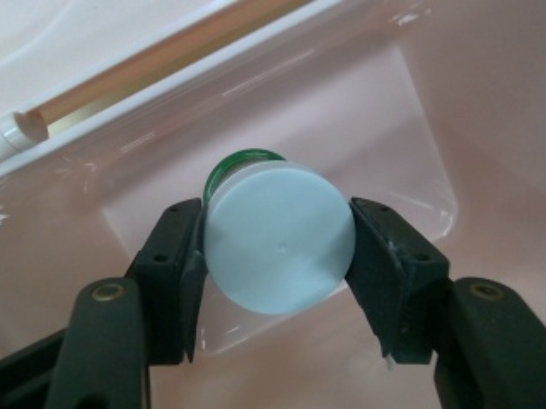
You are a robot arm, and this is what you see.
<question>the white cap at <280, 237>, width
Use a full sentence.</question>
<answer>The breadth of the white cap at <280, 237> is about 38 millimeters.</answer>
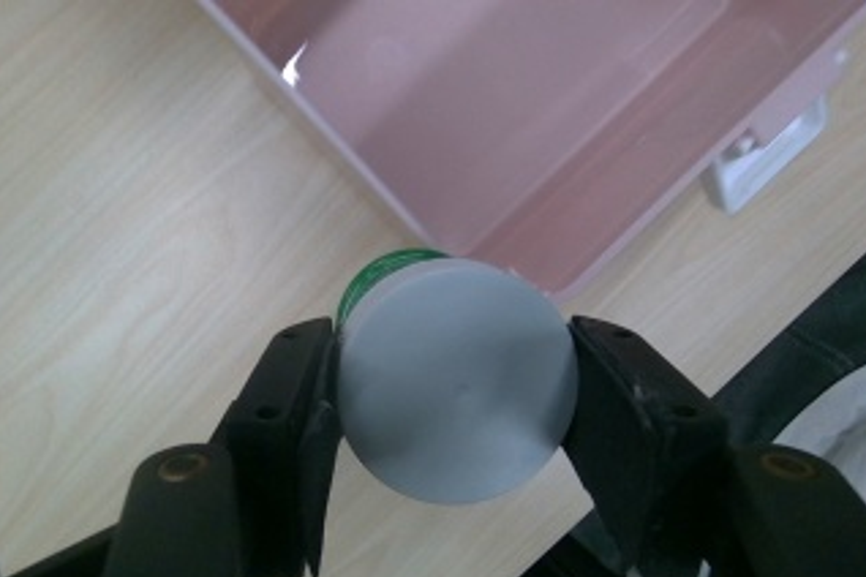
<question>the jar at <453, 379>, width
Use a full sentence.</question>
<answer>The breadth of the jar at <453, 379> is about 39 millimeters.</answer>
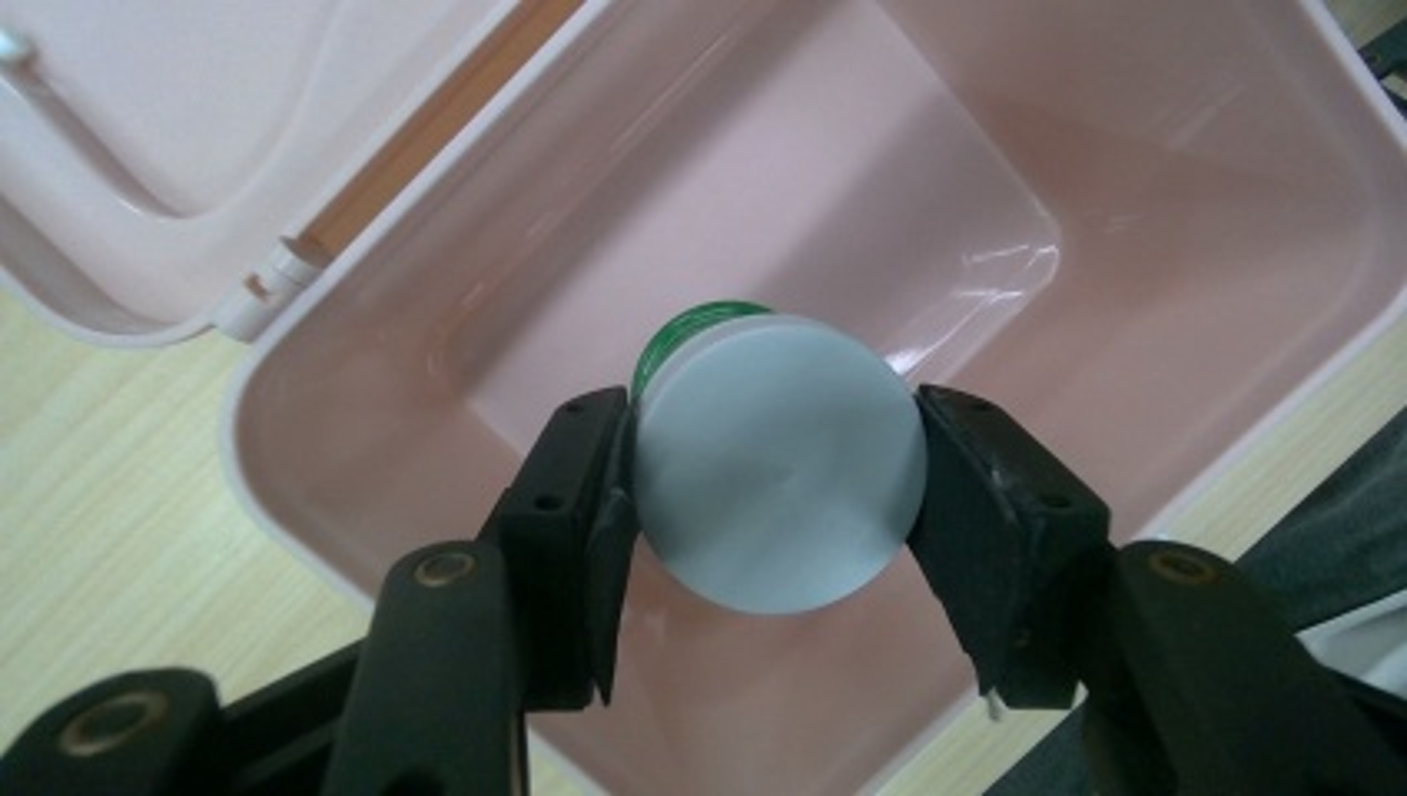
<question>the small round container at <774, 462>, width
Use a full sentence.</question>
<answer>The breadth of the small round container at <774, 462> is about 39 millimeters.</answer>
